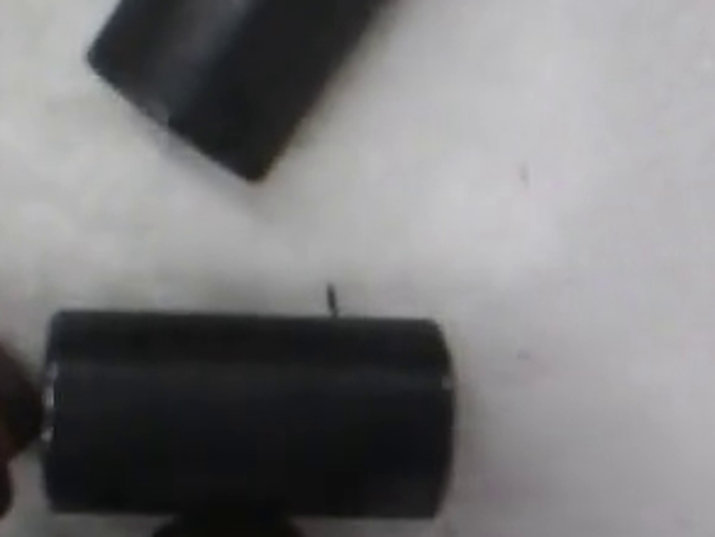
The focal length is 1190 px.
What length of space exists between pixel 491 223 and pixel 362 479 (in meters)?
0.03

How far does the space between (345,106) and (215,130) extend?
0.053 feet

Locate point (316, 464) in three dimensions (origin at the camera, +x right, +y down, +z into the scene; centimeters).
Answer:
(-0.3, 1.4, 8.7)

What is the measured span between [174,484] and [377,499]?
0.050 feet

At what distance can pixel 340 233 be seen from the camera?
0.10m

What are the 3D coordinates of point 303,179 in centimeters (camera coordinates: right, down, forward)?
(-0.4, -0.7, 9.9)

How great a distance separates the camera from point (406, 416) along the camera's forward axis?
0.289 ft

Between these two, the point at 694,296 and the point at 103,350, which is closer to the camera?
the point at 103,350

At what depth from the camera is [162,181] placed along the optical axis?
0.10 metres

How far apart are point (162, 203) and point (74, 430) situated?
2.2 cm

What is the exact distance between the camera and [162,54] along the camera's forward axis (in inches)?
3.24

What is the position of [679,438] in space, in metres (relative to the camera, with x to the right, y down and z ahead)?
(0.029, 0.015, 0.111)

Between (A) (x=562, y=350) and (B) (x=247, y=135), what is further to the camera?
(A) (x=562, y=350)

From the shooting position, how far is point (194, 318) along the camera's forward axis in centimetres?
8.9

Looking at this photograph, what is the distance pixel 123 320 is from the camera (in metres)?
0.09

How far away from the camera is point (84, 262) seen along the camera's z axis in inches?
3.81

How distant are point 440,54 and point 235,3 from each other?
2.2 centimetres

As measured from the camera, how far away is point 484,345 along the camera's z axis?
0.347 ft

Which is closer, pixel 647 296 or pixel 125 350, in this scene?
pixel 125 350

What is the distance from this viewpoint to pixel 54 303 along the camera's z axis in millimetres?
97

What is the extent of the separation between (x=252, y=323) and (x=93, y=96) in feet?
0.07
